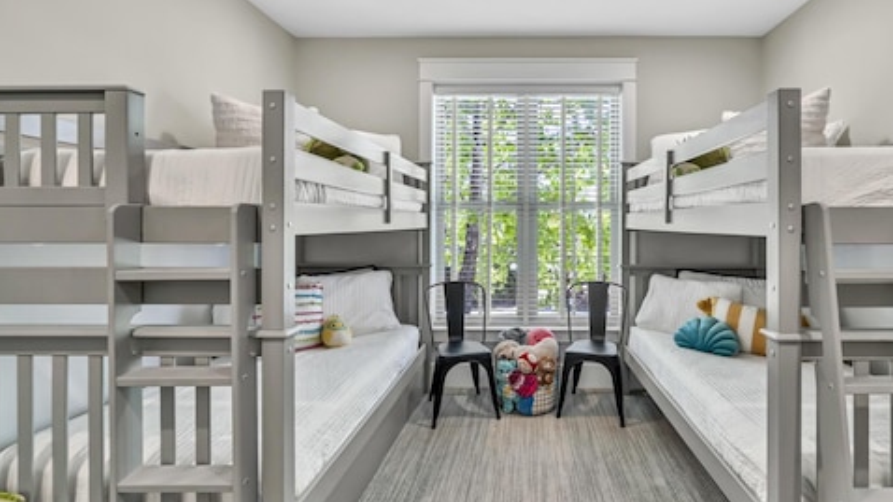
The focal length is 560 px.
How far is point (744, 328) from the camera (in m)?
3.029
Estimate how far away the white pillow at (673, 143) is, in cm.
360.2
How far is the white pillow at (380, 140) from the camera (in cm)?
365.2
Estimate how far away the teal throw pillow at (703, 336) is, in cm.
299.0
